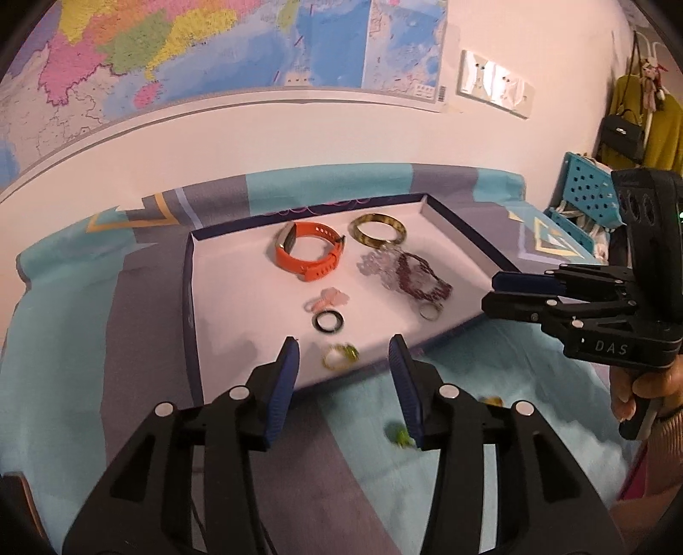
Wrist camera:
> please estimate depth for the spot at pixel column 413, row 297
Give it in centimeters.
roughly 22.9 cm
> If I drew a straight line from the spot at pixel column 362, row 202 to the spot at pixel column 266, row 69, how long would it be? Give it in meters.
roughly 0.207 m
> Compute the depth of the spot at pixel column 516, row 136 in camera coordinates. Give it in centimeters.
roughly 44.1 cm
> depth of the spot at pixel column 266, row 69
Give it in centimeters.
roughly 23.1 cm
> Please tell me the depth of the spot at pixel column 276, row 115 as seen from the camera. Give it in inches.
roughly 10.9 in
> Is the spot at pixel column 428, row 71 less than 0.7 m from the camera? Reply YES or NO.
YES
